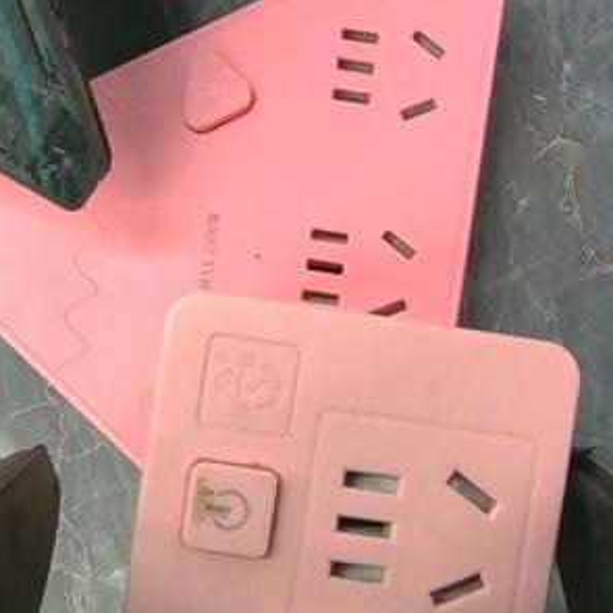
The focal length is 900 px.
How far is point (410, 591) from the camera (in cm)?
12.5
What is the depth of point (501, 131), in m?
0.212
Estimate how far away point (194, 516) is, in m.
0.122
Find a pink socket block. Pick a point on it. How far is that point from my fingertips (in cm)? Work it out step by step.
Where the fingertips would meet: pixel (299, 467), depth ≈ 15.0 cm
Pink socket block: pixel (360, 437), depth ≈ 12.5 cm
Forward = object depth − fingertip depth = 12.5 − 15.0 = -2.5 cm
Right of the fingertips ≈ 0.9 cm
Down from the fingertips ≈ -0.7 cm
Straight-line distance = √(forward² + right² + down²) = √((-2.5)² + 0.9² + (-0.7)²) = 2.7 cm
